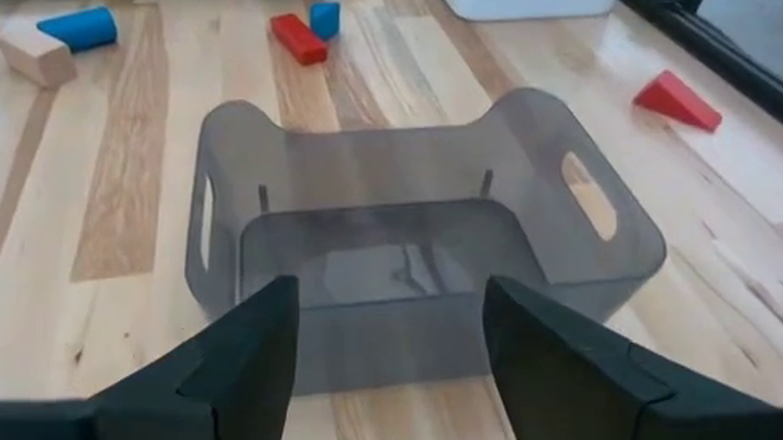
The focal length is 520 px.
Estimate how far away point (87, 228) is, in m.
0.320
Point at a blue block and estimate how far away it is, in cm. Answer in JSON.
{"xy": [84, 29], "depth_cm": 45.4}
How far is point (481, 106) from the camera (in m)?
0.427
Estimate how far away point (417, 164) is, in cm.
33.7
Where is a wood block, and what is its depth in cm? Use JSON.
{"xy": [37, 55], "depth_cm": 40.9}
